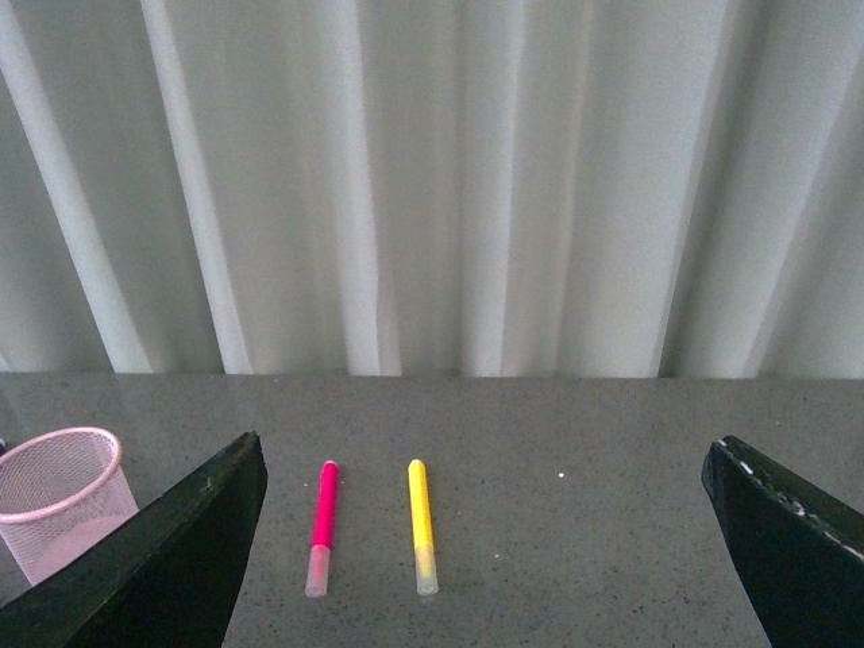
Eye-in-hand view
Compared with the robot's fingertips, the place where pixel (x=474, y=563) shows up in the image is lower.
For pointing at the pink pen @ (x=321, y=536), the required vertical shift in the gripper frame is down.
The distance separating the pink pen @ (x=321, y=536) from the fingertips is 366 millimeters.
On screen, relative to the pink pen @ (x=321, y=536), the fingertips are higher.
